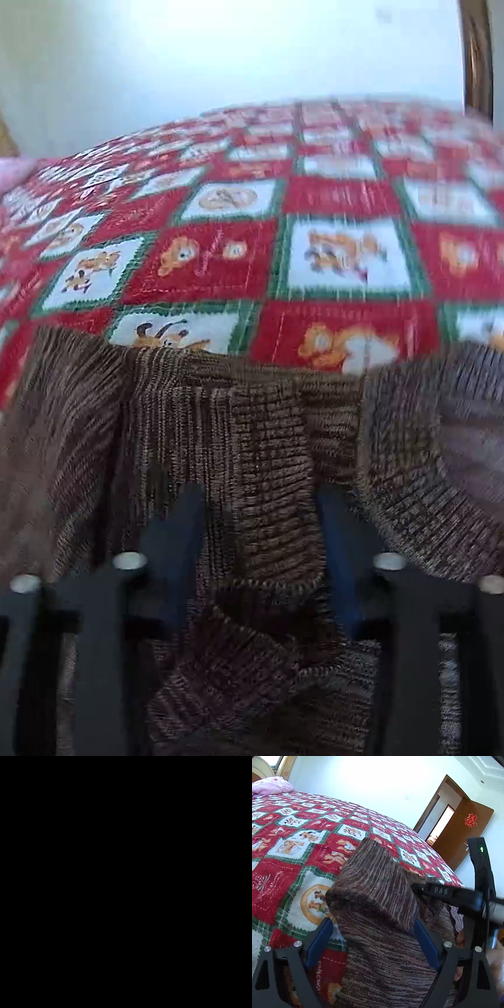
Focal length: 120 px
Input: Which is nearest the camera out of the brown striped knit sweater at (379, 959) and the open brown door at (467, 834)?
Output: The brown striped knit sweater is in front.
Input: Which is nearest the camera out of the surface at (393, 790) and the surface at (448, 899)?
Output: The surface at (448, 899) is in front.
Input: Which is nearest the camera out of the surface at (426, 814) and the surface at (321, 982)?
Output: The surface at (321, 982) is in front.
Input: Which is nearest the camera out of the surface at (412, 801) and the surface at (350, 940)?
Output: The surface at (350, 940) is in front.
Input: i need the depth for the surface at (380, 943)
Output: Approximately 107 mm.
